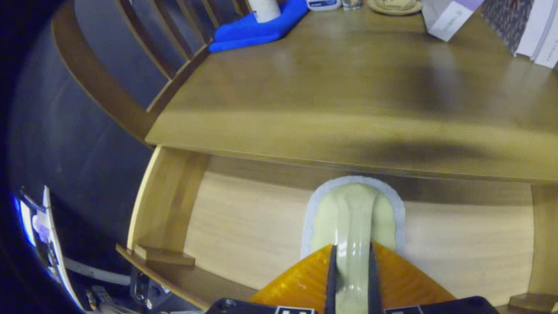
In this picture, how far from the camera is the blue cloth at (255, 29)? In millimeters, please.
300 mm

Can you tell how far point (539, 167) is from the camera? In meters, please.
0.087 m

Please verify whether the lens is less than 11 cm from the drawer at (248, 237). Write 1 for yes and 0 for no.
0

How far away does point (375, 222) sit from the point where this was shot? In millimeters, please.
136 mm

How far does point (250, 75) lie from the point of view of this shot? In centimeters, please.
26.3 cm

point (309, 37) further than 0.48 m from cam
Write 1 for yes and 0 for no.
0

